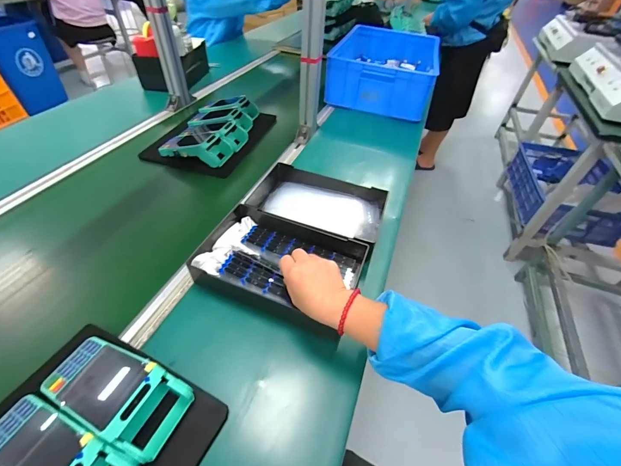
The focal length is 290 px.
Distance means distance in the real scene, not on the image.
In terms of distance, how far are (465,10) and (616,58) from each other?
0.70 m

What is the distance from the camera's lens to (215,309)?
18.18 inches

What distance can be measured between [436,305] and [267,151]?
1.05m

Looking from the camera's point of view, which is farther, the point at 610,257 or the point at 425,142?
the point at 425,142

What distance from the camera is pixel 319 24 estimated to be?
27.06 inches

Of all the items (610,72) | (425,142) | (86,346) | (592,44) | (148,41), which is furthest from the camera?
(425,142)

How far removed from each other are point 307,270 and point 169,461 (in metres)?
0.26

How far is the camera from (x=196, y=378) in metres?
0.41

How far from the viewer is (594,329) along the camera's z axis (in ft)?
4.28

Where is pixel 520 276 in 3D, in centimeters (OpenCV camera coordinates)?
(101.0, 20.7, 142.5)

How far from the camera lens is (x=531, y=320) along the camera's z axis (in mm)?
1244

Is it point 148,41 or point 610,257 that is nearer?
point 148,41

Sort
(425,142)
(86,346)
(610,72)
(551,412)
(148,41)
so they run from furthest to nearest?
(425,142), (610,72), (148,41), (86,346), (551,412)

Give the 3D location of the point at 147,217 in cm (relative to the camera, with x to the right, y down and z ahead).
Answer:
(-37.6, -3.7, 67.9)

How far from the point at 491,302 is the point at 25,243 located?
149.9 cm

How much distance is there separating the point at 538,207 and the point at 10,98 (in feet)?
8.09

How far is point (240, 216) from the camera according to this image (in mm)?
568

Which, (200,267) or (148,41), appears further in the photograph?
(148,41)

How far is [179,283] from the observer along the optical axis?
49.4 cm

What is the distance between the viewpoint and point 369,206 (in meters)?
0.62

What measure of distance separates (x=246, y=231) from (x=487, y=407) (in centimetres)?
43.2

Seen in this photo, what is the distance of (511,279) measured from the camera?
1511 mm

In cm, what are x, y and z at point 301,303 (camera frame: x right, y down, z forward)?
(-1.2, 9.1, 38.5)
